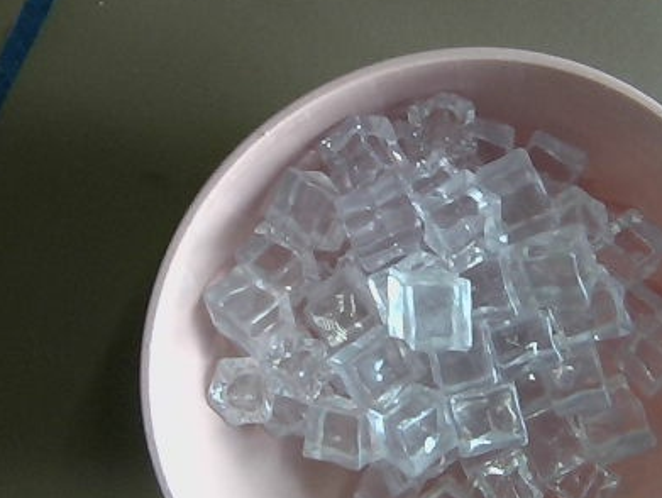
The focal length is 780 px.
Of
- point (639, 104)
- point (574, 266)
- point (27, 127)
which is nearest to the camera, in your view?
point (639, 104)

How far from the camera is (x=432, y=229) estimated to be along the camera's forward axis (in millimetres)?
260

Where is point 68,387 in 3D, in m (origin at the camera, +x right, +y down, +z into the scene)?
(-0.110, 0.058, 0.337)

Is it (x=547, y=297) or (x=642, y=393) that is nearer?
(x=547, y=297)

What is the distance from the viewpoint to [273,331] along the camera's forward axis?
0.281 metres

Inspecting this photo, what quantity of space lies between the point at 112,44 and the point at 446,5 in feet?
0.445

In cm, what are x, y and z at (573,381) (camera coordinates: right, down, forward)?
(8.6, 4.8, 27.7)

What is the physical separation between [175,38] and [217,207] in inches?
4.14

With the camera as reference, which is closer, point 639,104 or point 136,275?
point 639,104

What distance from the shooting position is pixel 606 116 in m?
0.247

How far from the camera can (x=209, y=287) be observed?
10.91 inches

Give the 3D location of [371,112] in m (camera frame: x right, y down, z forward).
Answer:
(0.014, -0.047, 0.269)

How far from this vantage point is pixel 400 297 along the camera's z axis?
247 millimetres

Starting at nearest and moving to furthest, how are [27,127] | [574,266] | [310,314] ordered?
[574,266] → [310,314] → [27,127]

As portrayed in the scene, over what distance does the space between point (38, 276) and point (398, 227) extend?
15.9cm

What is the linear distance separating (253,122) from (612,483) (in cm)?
19.8

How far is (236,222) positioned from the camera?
0.276 m

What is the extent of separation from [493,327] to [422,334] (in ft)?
0.111

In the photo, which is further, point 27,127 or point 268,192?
point 27,127

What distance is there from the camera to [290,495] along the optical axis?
0.982 feet

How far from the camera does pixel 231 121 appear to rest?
322 millimetres

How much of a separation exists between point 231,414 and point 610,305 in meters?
0.141

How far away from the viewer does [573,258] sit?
0.837 feet
